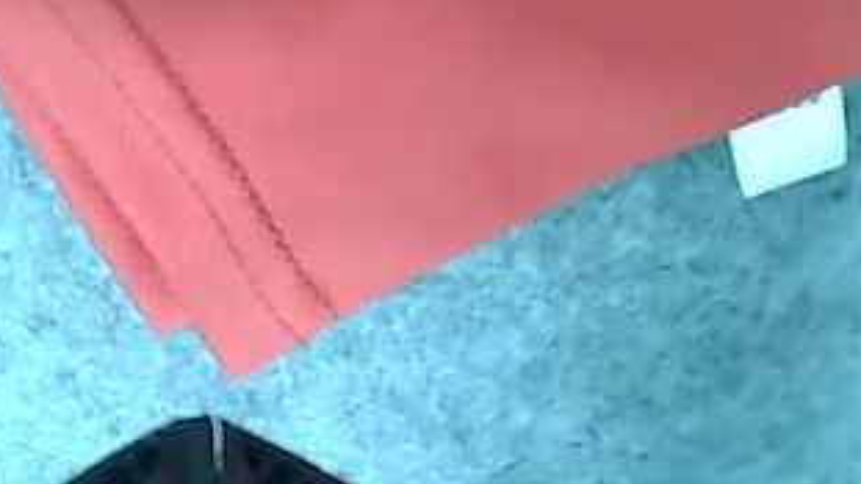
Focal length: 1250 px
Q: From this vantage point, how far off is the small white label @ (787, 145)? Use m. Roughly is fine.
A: 0.18
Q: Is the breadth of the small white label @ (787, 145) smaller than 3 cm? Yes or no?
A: Yes
